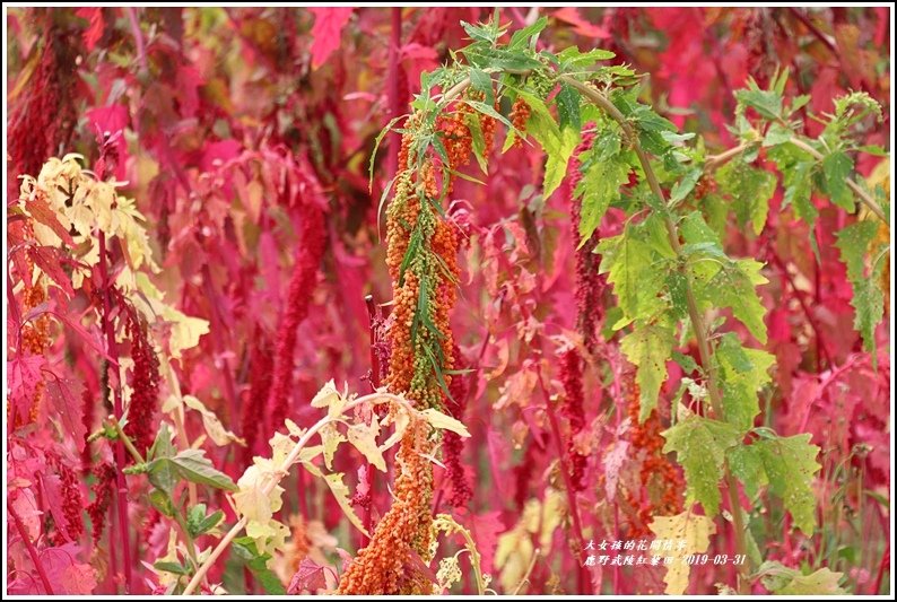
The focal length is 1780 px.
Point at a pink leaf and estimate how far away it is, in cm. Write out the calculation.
Position in the image: (67, 406)
Edge pixels: (53, 372), (81, 450)
Size in the image = √((81 − 53)² + (450 − 372)²) = 83 px
Physical size ≈ 7.5 cm
Distance = focal length × physical size / size in the image = 1780 × 7.5 / 83 = 160.8 cm
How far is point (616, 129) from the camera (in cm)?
155.4
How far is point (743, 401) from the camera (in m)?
1.608
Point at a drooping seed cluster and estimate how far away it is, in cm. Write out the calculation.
Position in the image: (414, 355)
Edge pixels: (393, 592), (441, 121)
Size in the image = √((441 − 393)² + (592 − 121)²) = 473 px
Physical size ≈ 36.6 cm
Distance = focal length × physical size / size in the image = 1780 × 36.6 / 473 = 137.7 cm
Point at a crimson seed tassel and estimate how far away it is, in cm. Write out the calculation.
Position in the image: (295, 311)
Edge pixels: (270, 433), (315, 207)
Size in the image = √((315 − 270)² + (433 − 207)²) = 230 px
Physical size ≈ 24.2 cm
Distance = focal length × physical size / size in the image = 1780 × 24.2 / 230 = 187.3 cm
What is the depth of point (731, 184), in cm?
178.6
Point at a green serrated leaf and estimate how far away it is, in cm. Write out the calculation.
Position in the image: (860, 279)
Edge pixels: (854, 224), (873, 357)
Size in the image = √((873 − 854)² + (357 − 224)²) = 134 px
Physical size ≈ 13.2 cm
Distance = focal length × physical size / size in the image = 1780 × 13.2 / 134 = 175.3 cm
